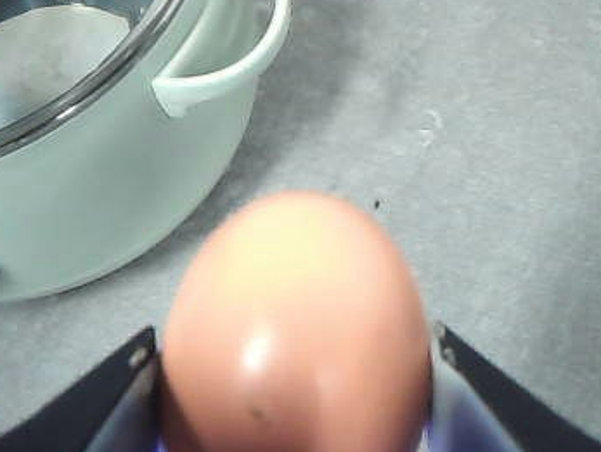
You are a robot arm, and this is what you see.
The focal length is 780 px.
**Question:** How far away from the viewer does the pot near (38,182) sit?
1) 15.4 cm 2) 28.5 cm 3) 52.5 cm 4) 8.4 cm
**Answer:** 2

**Question:** What's the distance to the egg near (295,364) from the camera position?
1) 5.2 cm 2) 10.4 cm
**Answer:** 2

**Question:** At what distance from the camera does pixel (435,59) appear?
1) 42.5 cm 2) 59.9 cm
**Answer:** 1

**Question:** Looking at this photo, what's the depth of pixel (575,122)?
1) 9.4 cm 2) 40.1 cm 3) 82.5 cm 4) 19.5 cm
**Answer:** 2

